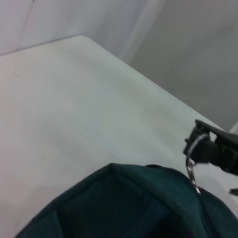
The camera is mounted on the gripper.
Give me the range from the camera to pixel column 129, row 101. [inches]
25.1 inches
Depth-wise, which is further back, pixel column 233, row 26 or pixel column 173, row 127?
pixel column 233, row 26
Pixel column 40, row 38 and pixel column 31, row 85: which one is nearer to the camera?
pixel column 31, row 85
